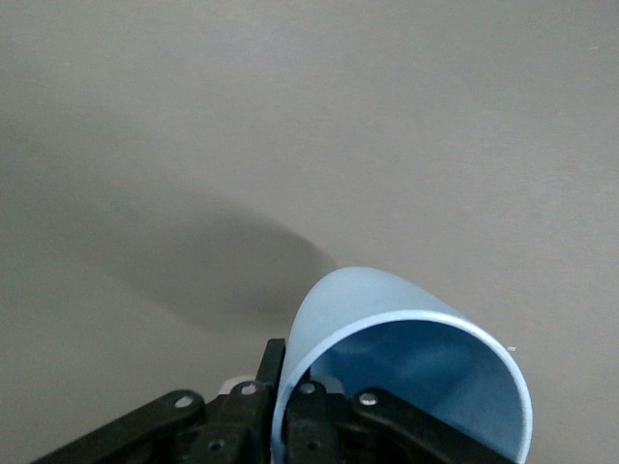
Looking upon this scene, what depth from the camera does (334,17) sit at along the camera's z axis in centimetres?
22.6

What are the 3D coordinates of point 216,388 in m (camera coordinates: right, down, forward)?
(-0.071, 0.112, 0.275)

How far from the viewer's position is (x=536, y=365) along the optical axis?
0.276m

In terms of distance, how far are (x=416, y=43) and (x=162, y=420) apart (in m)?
0.237

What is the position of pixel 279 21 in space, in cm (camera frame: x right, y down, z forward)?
(-2.0, -13.0, 22.6)

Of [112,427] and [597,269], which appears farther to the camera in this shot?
[597,269]

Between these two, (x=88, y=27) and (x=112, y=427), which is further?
(x=88, y=27)

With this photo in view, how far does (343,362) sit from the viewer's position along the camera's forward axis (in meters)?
0.218

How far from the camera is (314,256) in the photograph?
0.256 m

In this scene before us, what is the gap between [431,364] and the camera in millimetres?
172

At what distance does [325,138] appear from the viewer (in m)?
0.241

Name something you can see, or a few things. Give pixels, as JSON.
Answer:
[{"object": "cup", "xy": [387, 325]}]

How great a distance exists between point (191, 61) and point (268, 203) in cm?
9.9

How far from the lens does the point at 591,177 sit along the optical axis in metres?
0.248

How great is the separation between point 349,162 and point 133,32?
154 mm

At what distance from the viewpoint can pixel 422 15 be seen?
0.744ft

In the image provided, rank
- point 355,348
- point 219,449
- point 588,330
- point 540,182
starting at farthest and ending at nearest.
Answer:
1. point 588,330
2. point 540,182
3. point 355,348
4. point 219,449

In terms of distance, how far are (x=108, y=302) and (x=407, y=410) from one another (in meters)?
0.229
